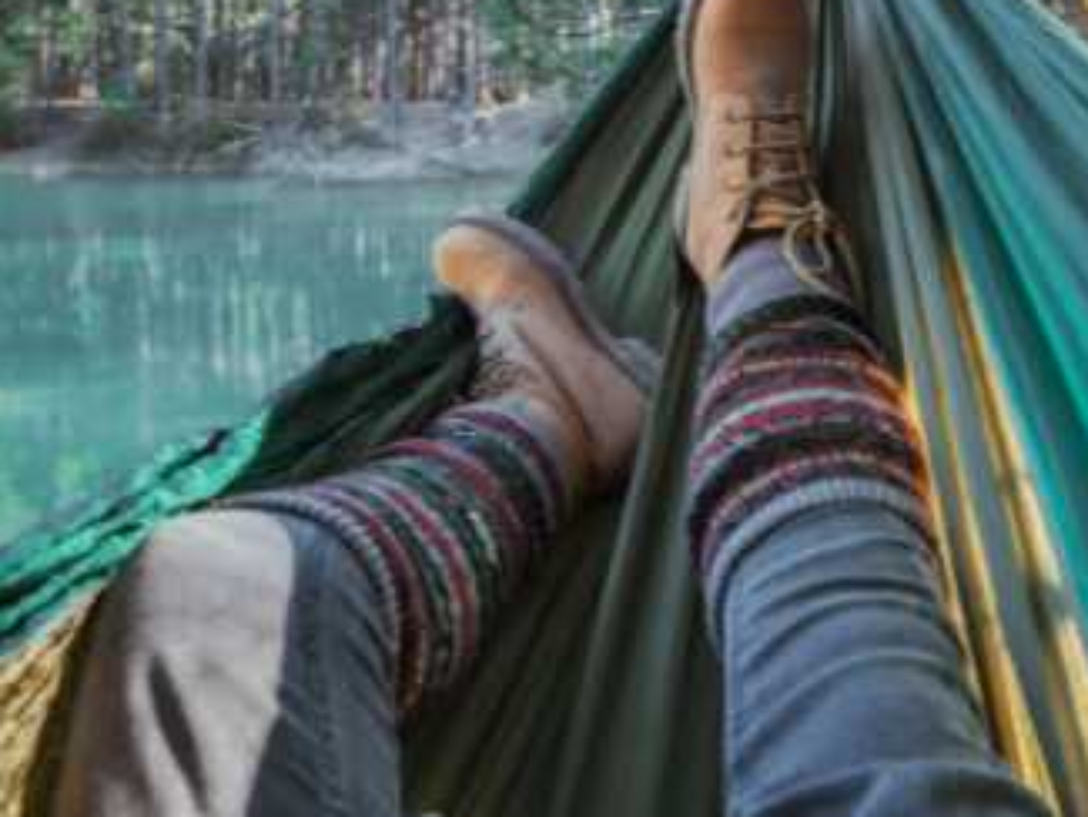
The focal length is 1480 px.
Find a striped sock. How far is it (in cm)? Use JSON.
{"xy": [440, 530], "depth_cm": 87.2}
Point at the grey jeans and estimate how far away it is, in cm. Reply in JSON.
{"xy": [818, 795], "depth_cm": 62.8}
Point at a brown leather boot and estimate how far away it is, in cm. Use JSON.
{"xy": [751, 112], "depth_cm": 104.5}
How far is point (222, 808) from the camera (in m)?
0.649
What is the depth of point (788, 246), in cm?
97.0
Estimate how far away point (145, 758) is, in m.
0.656
